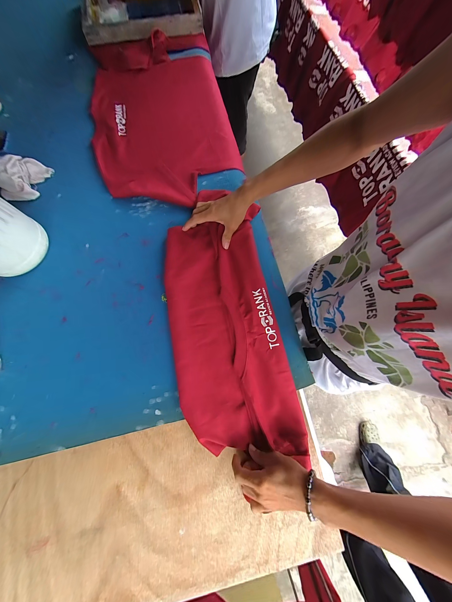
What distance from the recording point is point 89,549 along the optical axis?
0.34 meters

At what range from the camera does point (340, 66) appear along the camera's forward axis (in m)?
0.93

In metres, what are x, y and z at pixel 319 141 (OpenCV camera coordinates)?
(0.164, -0.282, 0.342)

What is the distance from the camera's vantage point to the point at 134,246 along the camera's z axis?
482mm

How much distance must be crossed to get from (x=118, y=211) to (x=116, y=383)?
42.2 cm

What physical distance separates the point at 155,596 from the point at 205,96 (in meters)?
1.16

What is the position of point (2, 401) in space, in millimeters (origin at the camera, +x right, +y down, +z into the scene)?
(-452, 203, 393)

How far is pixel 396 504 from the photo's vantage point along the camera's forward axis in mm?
256

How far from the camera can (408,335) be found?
20.1 cm

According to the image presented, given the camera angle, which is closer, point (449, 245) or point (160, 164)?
point (449, 245)

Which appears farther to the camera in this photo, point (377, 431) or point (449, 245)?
point (377, 431)

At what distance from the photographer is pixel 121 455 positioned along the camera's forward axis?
1.253ft

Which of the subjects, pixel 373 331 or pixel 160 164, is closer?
pixel 373 331

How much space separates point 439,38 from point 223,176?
812mm

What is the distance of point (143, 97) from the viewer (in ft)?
1.94

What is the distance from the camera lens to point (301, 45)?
112.4 centimetres

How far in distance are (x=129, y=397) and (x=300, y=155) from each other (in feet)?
1.90

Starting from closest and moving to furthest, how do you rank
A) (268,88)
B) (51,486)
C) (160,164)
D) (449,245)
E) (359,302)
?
(449,245)
(359,302)
(51,486)
(160,164)
(268,88)

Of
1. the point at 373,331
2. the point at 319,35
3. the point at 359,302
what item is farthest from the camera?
the point at 319,35

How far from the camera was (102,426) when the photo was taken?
1.265 ft

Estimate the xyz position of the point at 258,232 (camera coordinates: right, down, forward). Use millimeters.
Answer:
(82, -173, 493)

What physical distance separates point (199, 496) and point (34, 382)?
39.9 centimetres

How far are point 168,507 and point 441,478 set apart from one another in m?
1.62
